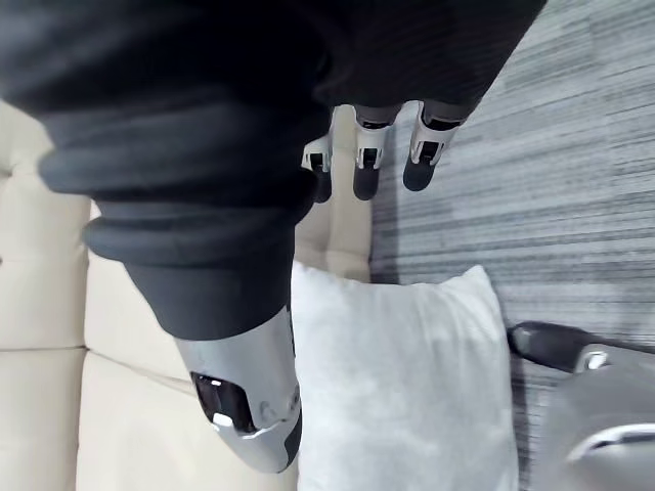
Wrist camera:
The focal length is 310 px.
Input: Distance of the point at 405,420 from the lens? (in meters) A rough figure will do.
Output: Maybe 0.37 m.
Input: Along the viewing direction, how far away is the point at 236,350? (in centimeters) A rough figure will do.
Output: Approximately 7 cm.
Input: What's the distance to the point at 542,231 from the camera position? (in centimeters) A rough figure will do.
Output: Maybe 53 cm.
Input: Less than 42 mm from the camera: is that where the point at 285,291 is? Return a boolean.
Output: False
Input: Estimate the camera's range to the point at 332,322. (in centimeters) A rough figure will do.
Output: Depth: 38 cm.
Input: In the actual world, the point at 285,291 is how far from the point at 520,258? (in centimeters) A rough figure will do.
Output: Best guess: 59 cm.
